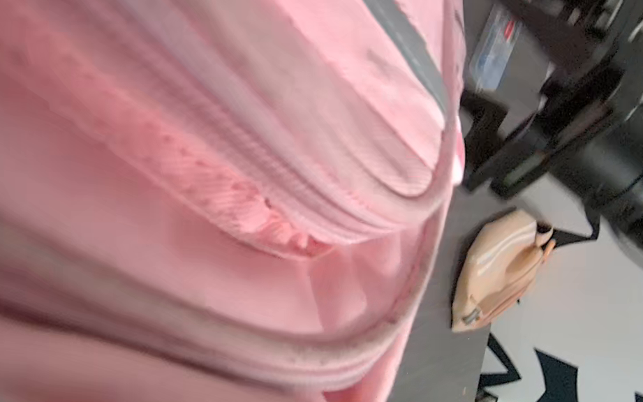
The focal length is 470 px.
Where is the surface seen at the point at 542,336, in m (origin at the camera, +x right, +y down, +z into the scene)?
(0.314, 0.181, 0.697)

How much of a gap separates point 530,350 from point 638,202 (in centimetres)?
50.4

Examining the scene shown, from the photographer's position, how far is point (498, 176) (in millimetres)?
295

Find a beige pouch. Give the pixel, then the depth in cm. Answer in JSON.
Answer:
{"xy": [501, 269], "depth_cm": 62.0}

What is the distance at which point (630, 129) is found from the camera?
26.0 cm

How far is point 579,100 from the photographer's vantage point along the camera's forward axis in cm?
26.1

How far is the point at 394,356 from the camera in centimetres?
14.0

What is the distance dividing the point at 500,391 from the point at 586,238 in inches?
9.84

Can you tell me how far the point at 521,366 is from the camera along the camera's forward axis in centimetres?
71.6

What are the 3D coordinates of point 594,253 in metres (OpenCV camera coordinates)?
(0.363, 0.066, 0.658)

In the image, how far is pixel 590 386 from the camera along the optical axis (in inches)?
25.80

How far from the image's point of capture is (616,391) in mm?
636

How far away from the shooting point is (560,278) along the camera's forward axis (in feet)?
2.245
